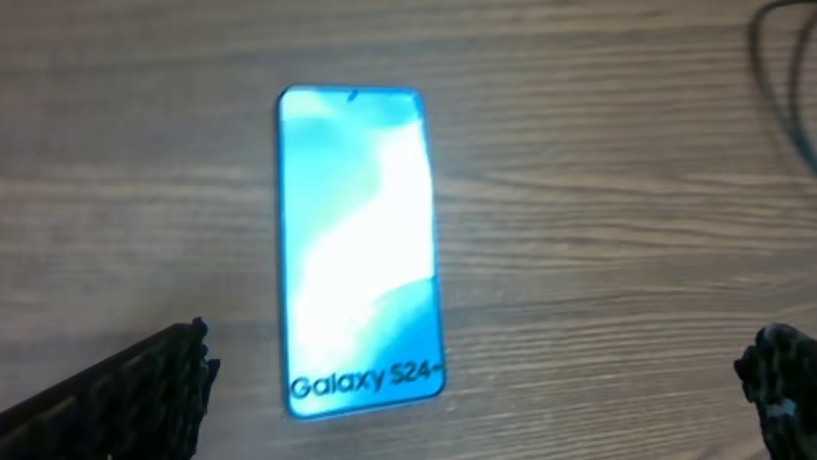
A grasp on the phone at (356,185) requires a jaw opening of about 7.4 cm.
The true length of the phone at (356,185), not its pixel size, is 15.7 cm.
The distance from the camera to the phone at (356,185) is 26.6 cm.
